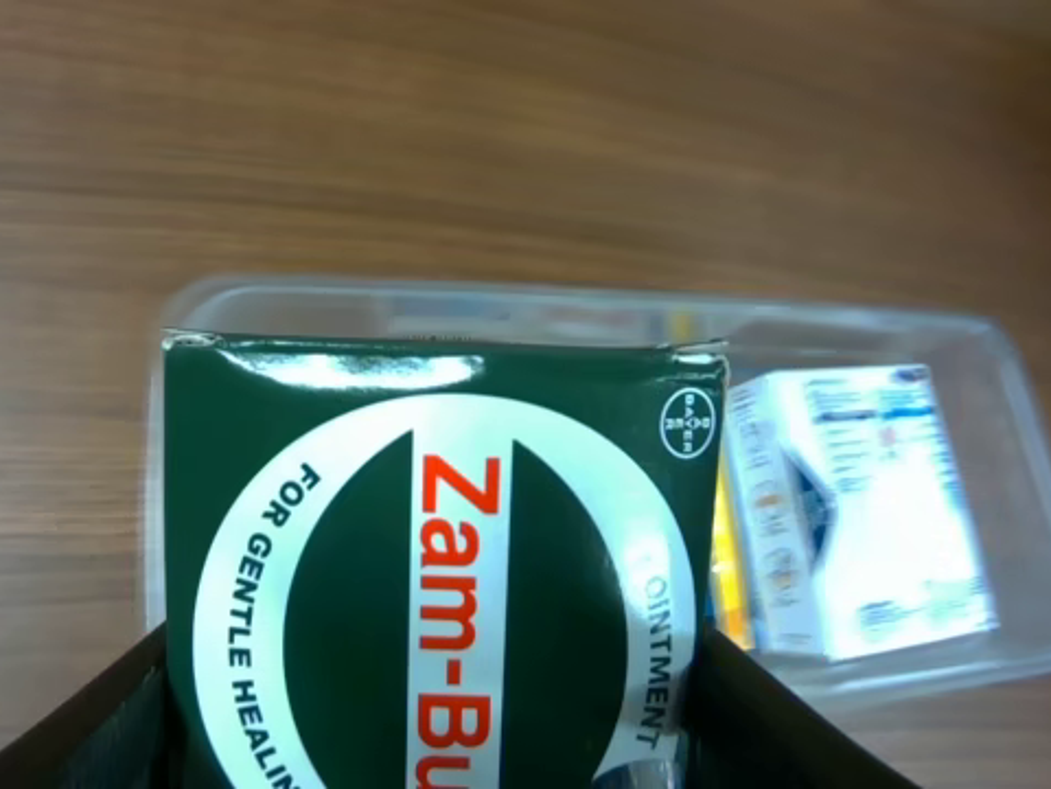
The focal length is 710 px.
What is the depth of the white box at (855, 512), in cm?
25.9
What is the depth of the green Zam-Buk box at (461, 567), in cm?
7.4
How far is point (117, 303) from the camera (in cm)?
28.1
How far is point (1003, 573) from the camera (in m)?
0.376
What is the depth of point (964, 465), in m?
0.390
